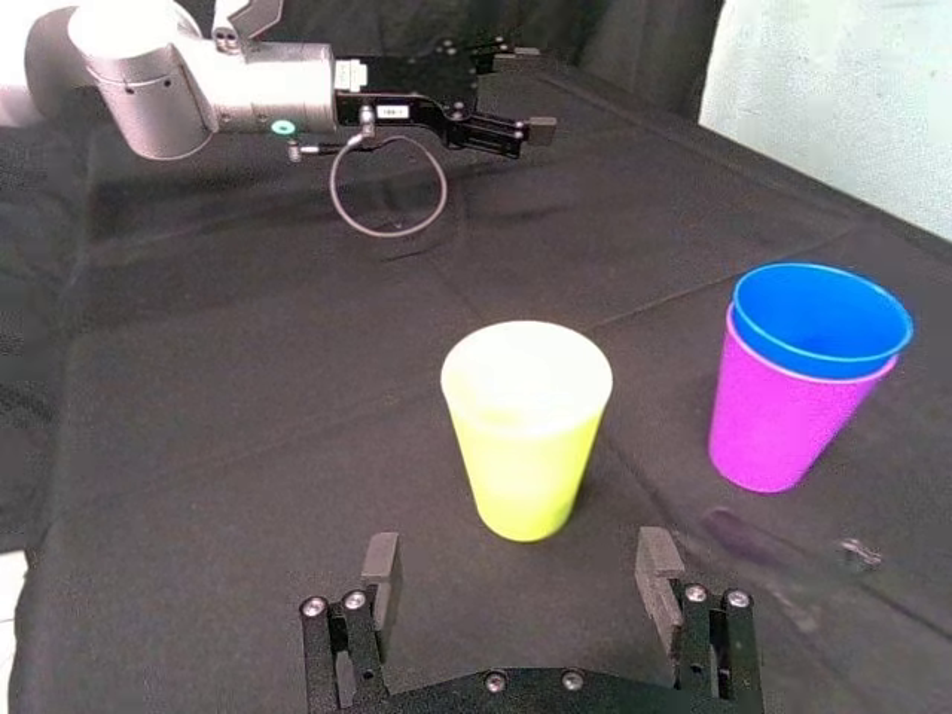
Does the yellow-green cup at (527,386) surpass 23 millimetres in width? yes
I'd like the real length of the yellow-green cup at (527,386), please. around 89 millimetres
